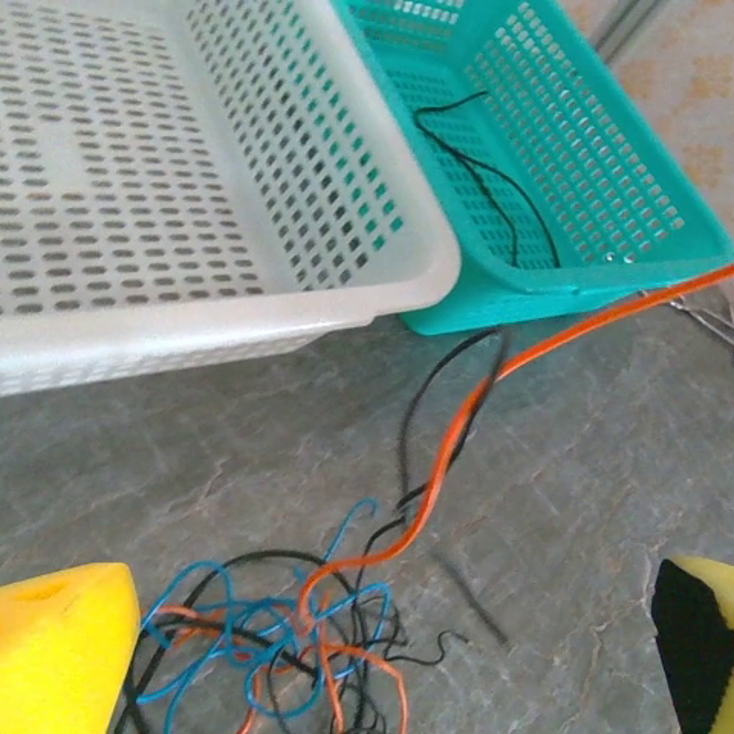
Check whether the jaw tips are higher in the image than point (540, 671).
yes
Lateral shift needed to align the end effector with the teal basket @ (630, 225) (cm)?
right by 18.5 centimeters
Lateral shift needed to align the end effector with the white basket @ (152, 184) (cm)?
left by 13.7 centimeters
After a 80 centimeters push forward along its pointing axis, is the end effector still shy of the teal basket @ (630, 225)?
no
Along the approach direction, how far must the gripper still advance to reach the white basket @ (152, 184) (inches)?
11.0 inches
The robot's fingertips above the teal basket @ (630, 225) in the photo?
no
